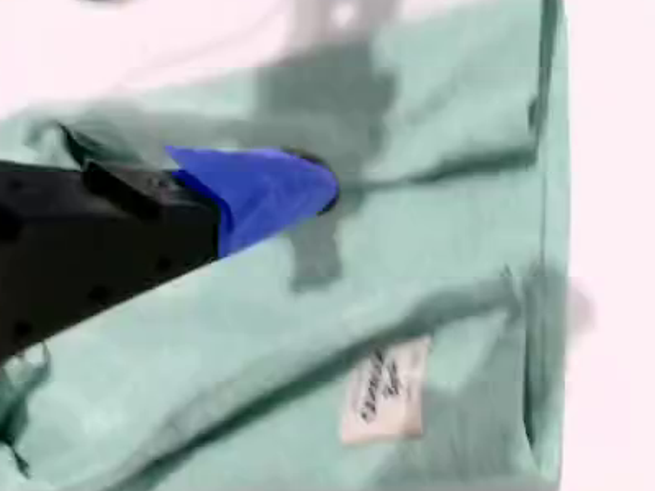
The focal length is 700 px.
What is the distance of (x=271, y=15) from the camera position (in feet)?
0.79

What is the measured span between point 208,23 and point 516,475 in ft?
0.66

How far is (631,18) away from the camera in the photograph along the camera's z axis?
6.16 inches

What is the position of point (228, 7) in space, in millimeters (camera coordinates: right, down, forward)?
(-35, -96, 258)

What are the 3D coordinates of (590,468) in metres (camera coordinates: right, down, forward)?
(0.051, 0.048, 0.136)

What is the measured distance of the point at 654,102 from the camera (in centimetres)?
14.6

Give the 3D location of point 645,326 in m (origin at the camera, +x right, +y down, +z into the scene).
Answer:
(0.063, 0.018, 0.135)

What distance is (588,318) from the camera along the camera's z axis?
143 millimetres

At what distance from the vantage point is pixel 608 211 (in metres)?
0.14

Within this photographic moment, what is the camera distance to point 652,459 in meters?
0.13

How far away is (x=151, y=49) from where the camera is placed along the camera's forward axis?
281 mm

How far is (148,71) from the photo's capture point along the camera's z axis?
27.8cm

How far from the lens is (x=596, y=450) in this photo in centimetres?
13.6
